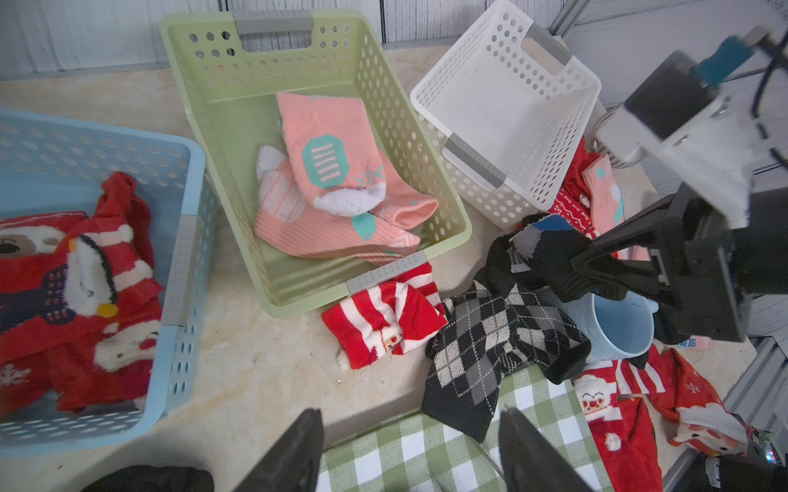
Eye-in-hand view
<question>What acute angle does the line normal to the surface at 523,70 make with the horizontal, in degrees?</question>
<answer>9</answer>
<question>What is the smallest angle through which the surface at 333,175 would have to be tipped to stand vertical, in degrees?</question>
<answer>67</answer>
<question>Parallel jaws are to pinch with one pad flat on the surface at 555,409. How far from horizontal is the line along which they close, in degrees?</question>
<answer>83</answer>
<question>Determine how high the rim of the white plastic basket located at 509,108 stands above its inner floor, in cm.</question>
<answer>7.7</answer>
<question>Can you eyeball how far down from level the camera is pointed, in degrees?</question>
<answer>64</answer>
